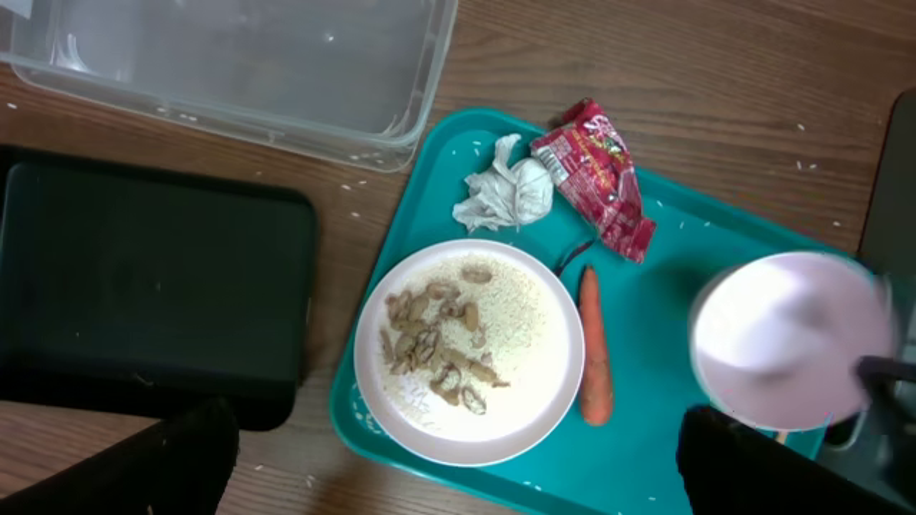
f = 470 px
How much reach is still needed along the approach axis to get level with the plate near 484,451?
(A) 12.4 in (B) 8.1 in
(B)
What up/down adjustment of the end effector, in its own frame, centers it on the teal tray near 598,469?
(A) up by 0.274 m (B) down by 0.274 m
(B)
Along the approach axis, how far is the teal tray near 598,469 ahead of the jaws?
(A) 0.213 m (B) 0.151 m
(A)
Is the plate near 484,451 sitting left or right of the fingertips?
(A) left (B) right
(B)
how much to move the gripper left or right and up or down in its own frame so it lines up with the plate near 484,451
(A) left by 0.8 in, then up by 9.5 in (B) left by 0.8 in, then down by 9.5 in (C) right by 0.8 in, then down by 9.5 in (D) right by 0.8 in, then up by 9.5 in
(C)
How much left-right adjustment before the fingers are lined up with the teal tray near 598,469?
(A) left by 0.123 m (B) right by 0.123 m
(B)
